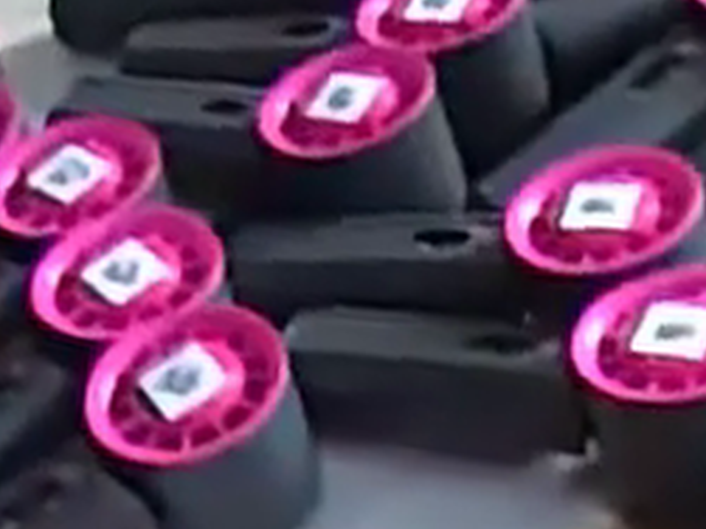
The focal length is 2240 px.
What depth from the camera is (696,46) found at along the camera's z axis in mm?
736

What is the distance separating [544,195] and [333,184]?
3.19 inches

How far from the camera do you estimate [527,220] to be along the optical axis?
66.6 centimetres

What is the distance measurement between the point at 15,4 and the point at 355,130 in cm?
26.4

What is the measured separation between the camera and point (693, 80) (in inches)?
28.73

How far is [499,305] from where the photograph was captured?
2.174 ft

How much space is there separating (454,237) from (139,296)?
0.329 feet

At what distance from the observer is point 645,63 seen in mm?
740

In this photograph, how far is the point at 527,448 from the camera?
0.65m

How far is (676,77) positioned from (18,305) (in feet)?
0.74

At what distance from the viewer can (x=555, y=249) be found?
2.146ft

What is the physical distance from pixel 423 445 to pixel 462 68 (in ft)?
0.58

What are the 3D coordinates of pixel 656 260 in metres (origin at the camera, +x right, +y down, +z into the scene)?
(0.086, -0.001, 0.635)

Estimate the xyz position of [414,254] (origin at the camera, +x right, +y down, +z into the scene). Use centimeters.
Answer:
(1.9, -0.3, 69.1)

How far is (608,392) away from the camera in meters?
0.61

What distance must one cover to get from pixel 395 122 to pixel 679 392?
0.15 metres

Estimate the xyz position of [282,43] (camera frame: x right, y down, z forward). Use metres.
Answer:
(-0.025, -0.079, 0.798)

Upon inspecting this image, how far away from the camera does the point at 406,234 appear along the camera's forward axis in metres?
0.70
